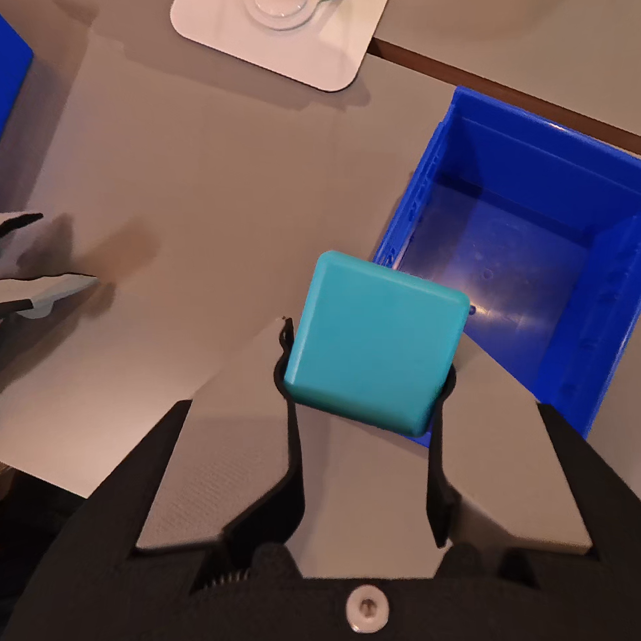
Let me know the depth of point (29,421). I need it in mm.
440 mm.
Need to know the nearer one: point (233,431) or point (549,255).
Point (233,431).
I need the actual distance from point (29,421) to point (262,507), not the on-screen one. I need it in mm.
489 mm.
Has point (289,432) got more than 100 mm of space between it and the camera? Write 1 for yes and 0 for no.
0
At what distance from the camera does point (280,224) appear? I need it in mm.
432 mm.
